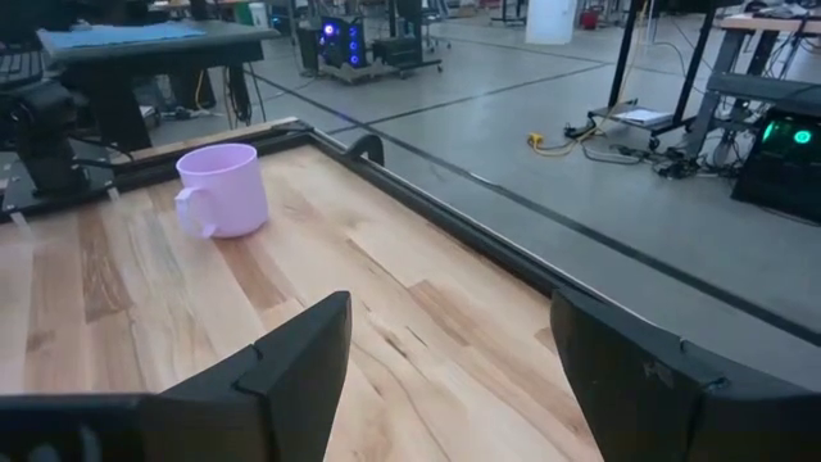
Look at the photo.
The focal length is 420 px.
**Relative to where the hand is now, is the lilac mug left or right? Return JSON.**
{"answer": "left"}

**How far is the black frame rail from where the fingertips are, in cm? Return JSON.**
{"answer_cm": 44.2}

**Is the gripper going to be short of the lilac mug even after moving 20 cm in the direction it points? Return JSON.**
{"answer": true}

